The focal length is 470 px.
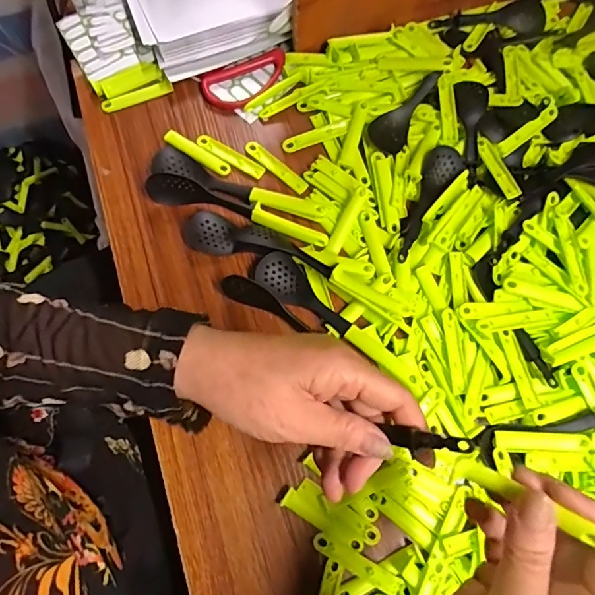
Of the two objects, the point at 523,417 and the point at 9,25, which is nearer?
the point at 523,417

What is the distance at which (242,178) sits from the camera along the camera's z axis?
474 mm

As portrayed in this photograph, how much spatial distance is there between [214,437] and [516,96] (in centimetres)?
44.9

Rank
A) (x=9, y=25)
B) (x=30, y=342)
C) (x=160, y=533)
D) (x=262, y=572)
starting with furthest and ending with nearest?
(x=9, y=25) > (x=160, y=533) > (x=262, y=572) > (x=30, y=342)

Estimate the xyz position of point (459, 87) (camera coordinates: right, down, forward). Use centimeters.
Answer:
(17.2, -22.4, 49.8)

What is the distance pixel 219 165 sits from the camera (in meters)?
0.473

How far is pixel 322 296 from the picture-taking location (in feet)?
1.439

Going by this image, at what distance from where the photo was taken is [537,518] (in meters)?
0.230

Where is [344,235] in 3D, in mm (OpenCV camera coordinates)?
(45, -61, 455)

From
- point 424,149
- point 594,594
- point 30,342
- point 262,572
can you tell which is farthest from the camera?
point 424,149

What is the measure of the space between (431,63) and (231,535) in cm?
49.2

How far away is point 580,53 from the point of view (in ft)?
1.676

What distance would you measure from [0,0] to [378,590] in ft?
3.474

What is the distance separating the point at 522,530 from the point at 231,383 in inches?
6.43

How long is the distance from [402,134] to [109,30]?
33.8 centimetres

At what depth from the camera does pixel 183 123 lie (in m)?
0.490

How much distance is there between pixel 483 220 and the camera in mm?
455

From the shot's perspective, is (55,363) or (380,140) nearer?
(55,363)

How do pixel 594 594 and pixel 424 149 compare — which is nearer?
pixel 594 594

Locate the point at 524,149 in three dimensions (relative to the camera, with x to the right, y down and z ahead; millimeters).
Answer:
(235, -153, 483)

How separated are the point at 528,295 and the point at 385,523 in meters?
0.238

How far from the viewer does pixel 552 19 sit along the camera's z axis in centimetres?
53.7

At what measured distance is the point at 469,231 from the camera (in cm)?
45.3
